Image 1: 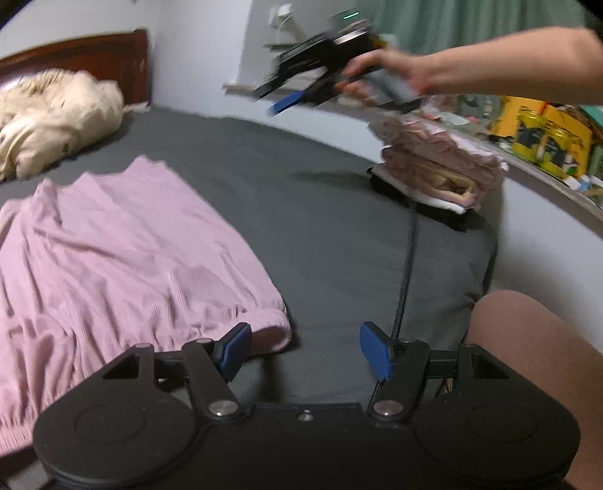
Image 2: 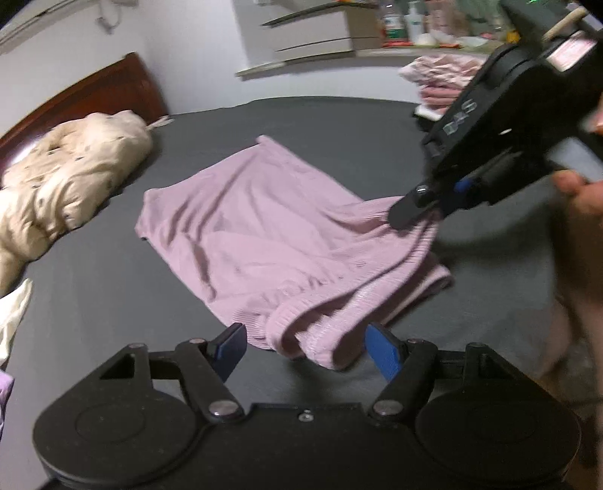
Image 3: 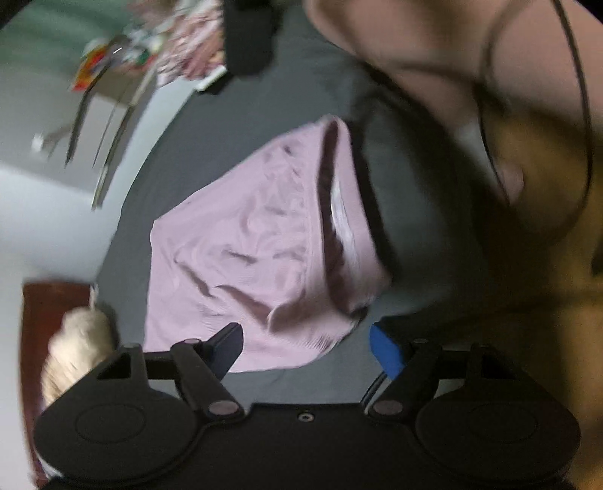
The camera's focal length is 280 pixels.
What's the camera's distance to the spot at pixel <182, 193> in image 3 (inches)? Roughly 17.4 in
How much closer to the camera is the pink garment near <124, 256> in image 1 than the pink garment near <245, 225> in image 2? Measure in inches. 4.0 in
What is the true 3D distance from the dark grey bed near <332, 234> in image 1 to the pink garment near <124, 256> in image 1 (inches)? Roughly 9.2 in
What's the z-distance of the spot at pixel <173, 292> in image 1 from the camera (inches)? Roughly 7.7 in
